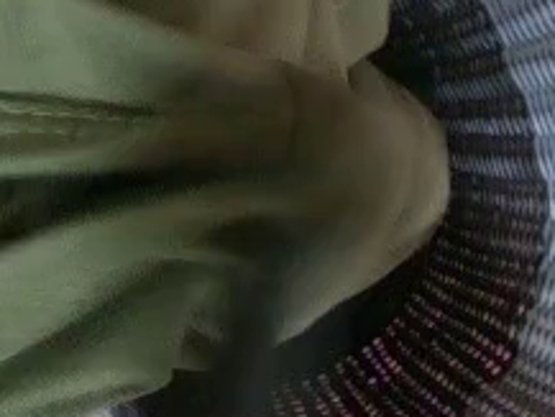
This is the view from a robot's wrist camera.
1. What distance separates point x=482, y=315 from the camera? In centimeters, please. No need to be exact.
Its depth is about 59 centimeters.
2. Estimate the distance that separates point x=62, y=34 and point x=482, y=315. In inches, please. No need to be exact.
Looks like 18 inches.
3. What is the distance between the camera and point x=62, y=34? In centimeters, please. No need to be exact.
Roughly 18 centimeters from the viewpoint.
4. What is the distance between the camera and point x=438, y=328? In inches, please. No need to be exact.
Close to 24 inches.
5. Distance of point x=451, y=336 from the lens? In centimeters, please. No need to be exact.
Around 61 centimeters.
